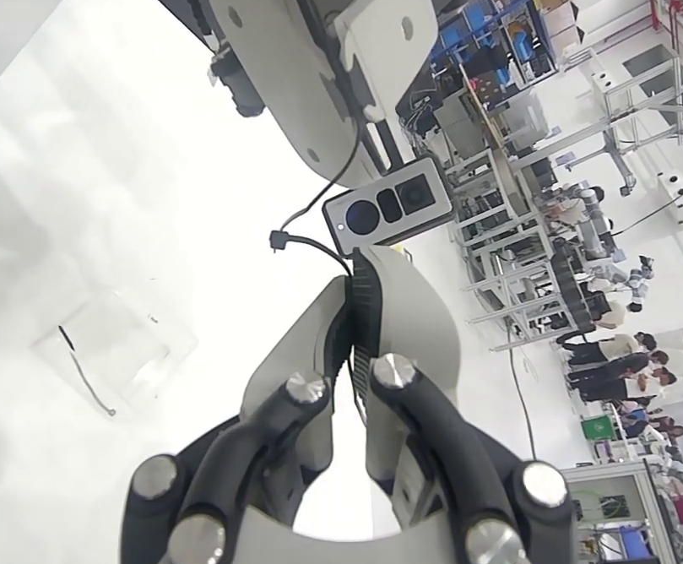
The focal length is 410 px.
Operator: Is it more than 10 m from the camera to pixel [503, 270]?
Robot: nope
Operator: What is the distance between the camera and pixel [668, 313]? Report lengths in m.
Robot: 5.33 m
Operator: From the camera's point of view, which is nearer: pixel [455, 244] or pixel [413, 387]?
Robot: pixel [413, 387]
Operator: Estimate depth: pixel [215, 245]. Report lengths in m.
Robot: 0.52 m
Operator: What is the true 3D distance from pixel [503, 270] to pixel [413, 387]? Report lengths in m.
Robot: 4.76 m
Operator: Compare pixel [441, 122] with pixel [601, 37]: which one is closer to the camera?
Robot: pixel [441, 122]
